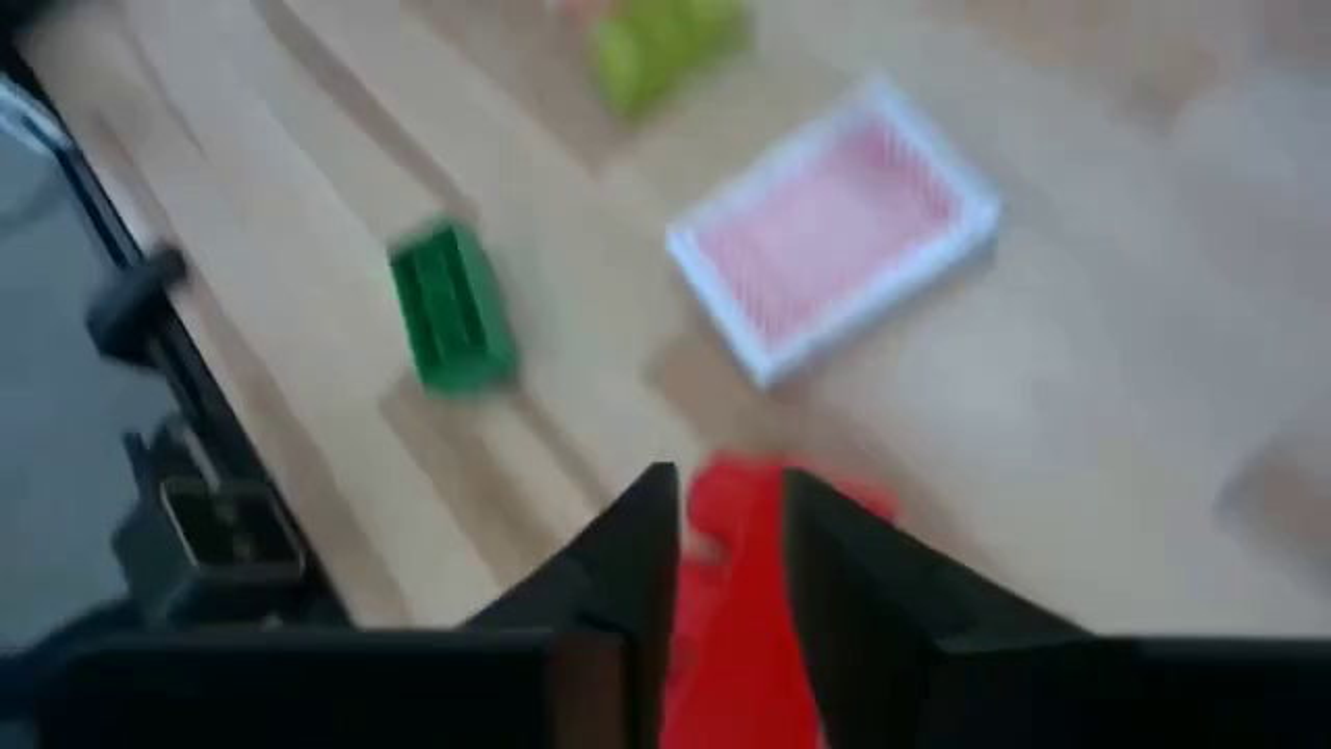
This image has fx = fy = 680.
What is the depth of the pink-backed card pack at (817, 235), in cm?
21.7
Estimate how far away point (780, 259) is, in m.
0.222
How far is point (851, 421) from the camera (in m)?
0.220
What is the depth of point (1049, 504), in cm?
19.7
